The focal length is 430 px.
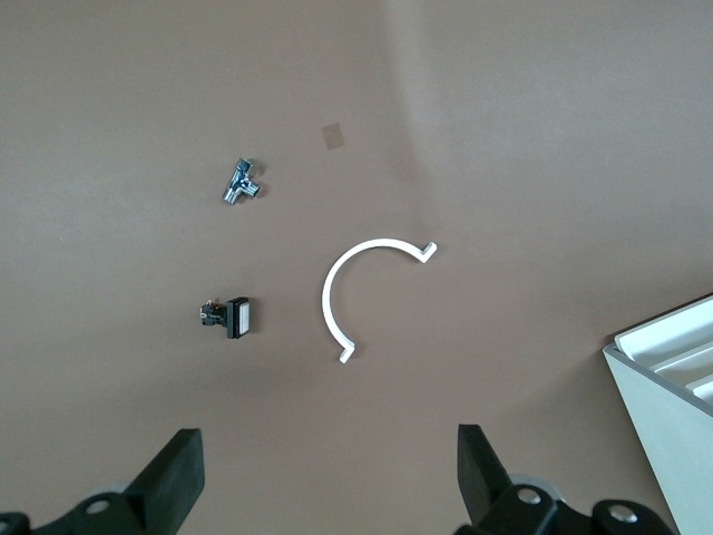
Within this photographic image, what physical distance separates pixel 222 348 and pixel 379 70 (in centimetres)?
42.2

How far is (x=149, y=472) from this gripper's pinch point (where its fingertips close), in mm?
66

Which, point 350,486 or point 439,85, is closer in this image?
point 439,85

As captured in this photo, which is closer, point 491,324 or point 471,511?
point 471,511

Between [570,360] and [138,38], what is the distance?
70.6 cm

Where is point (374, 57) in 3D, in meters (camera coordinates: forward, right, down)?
(0.538, 0.019, -0.269)

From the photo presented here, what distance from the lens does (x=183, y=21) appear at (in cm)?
53.6

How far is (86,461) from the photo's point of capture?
2.048ft

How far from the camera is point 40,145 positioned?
1.842 ft

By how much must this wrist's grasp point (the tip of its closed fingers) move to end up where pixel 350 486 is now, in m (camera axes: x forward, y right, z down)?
(0.459, -0.004, 0.249)

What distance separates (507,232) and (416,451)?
1.090 ft

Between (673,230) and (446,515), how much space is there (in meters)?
0.505

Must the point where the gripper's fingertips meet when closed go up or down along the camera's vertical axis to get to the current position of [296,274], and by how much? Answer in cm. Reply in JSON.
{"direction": "up", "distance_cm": 5.9}

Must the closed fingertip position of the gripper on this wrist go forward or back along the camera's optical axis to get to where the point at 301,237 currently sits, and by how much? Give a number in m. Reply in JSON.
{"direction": "forward", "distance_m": 0.408}

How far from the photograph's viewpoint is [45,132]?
21.99 inches

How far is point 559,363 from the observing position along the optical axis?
59.0 centimetres

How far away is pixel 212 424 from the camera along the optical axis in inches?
24.13

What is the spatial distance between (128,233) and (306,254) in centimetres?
24.2

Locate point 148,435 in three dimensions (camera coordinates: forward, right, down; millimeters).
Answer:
(617, -304, 235)

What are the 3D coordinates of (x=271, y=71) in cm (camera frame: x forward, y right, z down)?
(54.3, -11.2, -25.3)

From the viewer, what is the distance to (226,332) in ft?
1.945

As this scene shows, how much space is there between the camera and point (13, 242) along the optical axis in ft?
1.904

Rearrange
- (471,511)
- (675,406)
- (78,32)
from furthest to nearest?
(78,32)
(675,406)
(471,511)

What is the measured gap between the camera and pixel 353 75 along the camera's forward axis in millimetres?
541

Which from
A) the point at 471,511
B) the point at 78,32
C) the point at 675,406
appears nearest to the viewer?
the point at 471,511

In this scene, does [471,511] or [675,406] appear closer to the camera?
[471,511]

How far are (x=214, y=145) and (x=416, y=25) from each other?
29.6 cm
